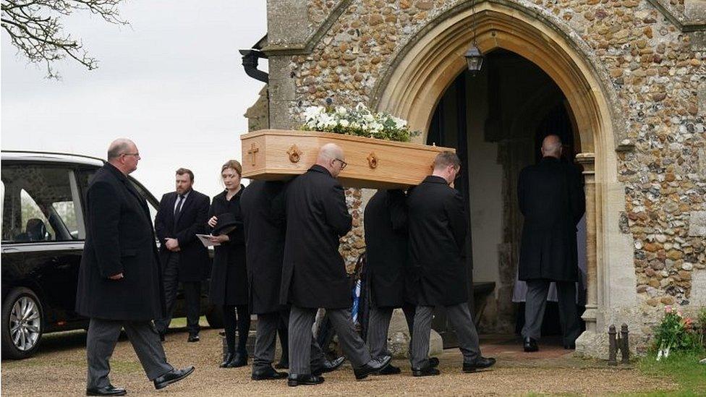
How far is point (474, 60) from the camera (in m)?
11.758
